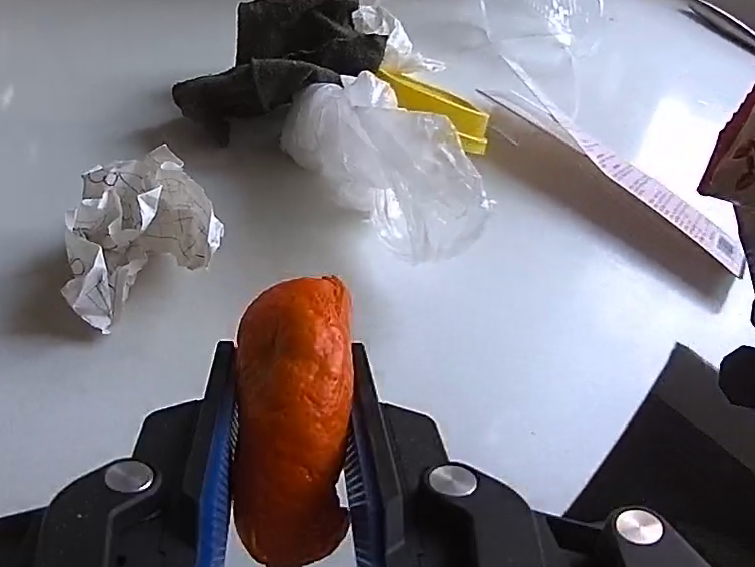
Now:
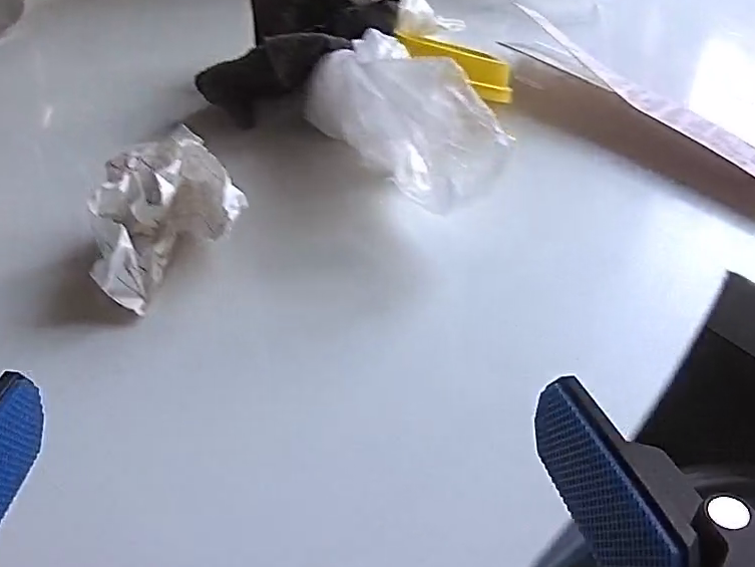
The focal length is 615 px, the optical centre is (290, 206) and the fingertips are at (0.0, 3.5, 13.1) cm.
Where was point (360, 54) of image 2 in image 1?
[350, 94]
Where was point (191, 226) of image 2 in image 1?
[162, 247]
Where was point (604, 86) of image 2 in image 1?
[575, 147]
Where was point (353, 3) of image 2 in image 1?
[341, 34]
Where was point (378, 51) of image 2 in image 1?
[371, 97]
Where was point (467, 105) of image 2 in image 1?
[456, 166]
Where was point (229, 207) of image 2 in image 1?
[210, 239]
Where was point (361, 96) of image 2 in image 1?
[348, 139]
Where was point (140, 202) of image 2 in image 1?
[119, 222]
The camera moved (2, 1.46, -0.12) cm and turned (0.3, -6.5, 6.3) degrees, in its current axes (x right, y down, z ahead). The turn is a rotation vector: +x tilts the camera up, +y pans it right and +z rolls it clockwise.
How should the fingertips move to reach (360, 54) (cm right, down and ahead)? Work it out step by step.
Match in image 1: (350, 94)
Lens distortion: small
Without the rotation = (350, 94) rotated by (-0.3, 6.5, -6.3) degrees = (408, 86)
Shift in x = 408 - 360 = 48 px
Pixels from centre = 408 - 290 = 118 px
Depth = (focal length * move right - pixels from centre * move ahead) / shift = (615 * 2 - 118 * (-0.12)) / 48 = (1230 - (-14.16)) / 48 = 1244.16 / 48 = 25.9 cm
Right of the camera = (x - centre x) * depth / focal length = (360 - 290) * 25.9 / 615 = 2.9 cm
Down from the camera = (y - centre y) * depth / focal length = (54 - 206) * 25.9 / 615 = -6.4 cm
From the fingertips = (right, down, depth) - fingertips = (2.9, -6.4, 25.9) - (0.0, 3.5, 13.1) = (2.9, -9.9, 12.8) cm
If I closed now, would that point be between the fingertips? no
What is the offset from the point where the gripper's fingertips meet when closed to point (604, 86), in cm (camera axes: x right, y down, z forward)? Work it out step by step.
Match in image 1: (575, 147)
Lens distortion: too large to triangulate
Estimated depth: about 30.1 cm
Right of the camera: about 17.1 cm
Down from the camera: about -6.5 cm
From the fingertips = (right, down, depth) - fingertips = (17.1, -6.5, 30.1) - (0.0, 3.5, 13.1) = (17.1, -10.0, 17.0) cm
If I closed now, would that point be between the fingertips? no
